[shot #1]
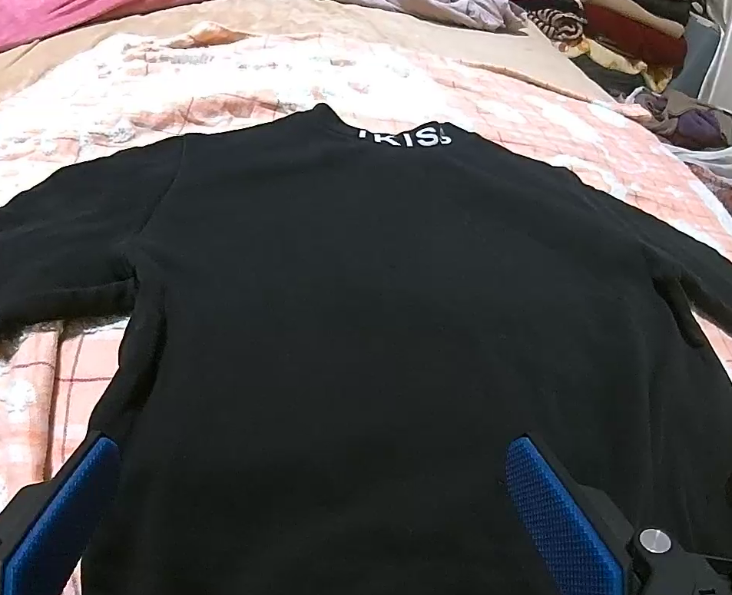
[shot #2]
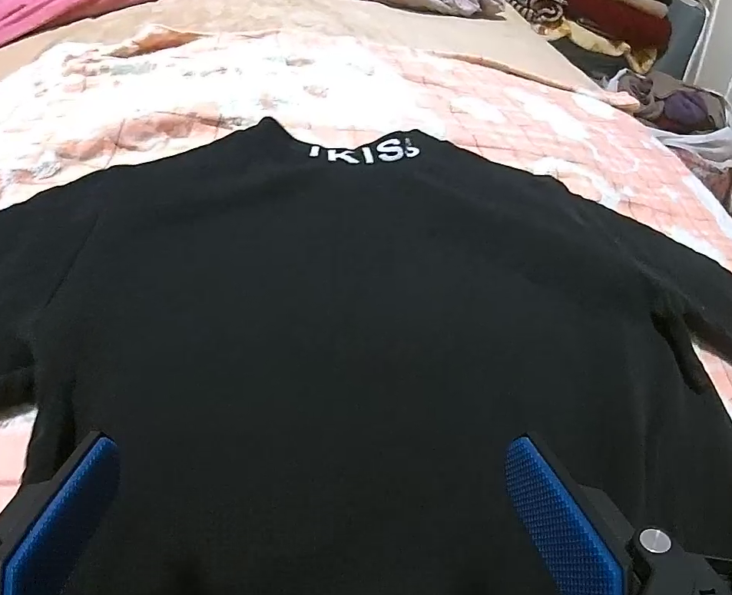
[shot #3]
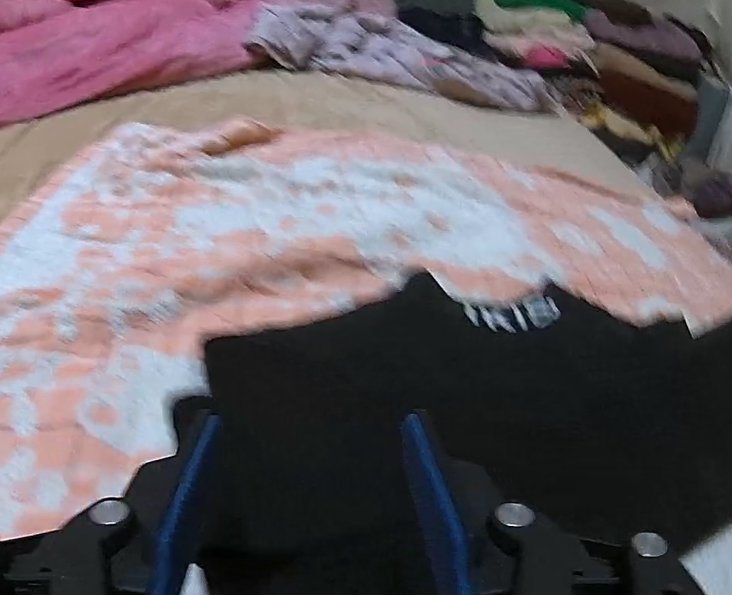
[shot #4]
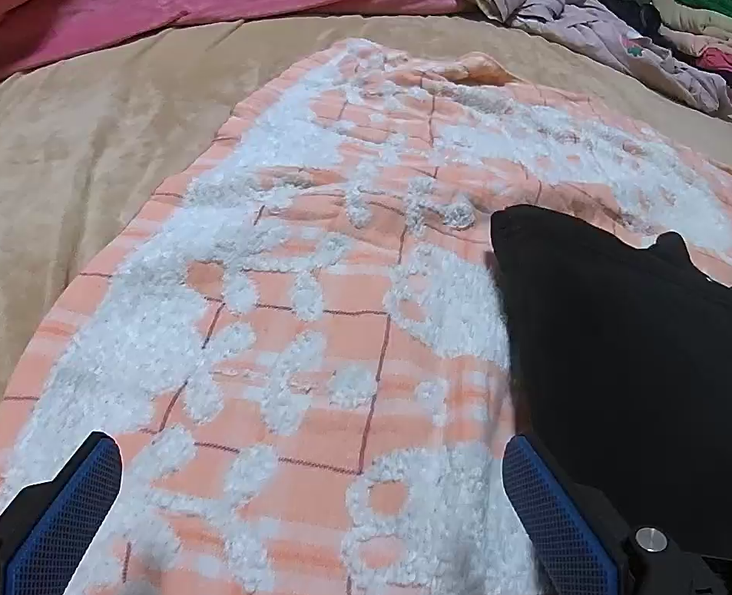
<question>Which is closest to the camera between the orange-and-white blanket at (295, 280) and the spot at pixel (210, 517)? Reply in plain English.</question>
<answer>The spot at pixel (210, 517), it seems.</answer>
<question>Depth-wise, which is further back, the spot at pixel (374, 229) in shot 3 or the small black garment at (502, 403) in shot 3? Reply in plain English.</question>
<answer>The spot at pixel (374, 229) in shot 3 lies farther out.</answer>
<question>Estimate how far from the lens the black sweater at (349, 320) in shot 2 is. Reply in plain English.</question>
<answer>The black sweater at (349, 320) in shot 2 sits about 24.2 cm away.</answer>
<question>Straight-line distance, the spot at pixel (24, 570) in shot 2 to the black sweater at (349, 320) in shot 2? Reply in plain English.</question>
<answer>Roughly 19.7 cm in a straight line.</answer>
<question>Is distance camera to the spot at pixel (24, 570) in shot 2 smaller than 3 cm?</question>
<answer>no</answer>
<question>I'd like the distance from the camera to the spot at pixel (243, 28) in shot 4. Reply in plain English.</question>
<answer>Around 56.8 cm.</answer>
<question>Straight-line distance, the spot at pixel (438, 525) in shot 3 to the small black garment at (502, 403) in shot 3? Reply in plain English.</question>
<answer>~19.8 cm</answer>
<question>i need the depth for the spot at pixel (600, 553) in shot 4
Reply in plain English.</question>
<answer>Depth: 6.8 cm.</answer>
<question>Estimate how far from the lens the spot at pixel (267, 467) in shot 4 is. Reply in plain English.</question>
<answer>Its depth is about 16.5 cm.</answer>
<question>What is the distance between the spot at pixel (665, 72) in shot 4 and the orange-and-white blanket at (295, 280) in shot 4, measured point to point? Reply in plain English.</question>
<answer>~94.2 cm</answer>
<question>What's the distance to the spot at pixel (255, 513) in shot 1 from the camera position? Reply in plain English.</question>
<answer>Roughly 17.0 cm from the viewpoint.</answer>
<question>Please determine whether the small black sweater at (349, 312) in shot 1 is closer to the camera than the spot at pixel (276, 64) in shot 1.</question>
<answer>yes</answer>
